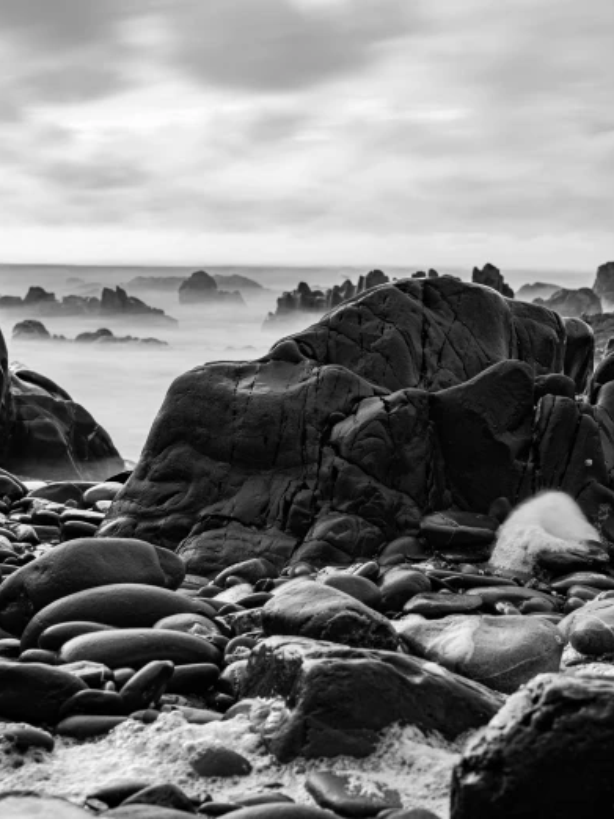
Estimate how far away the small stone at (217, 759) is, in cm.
328.7
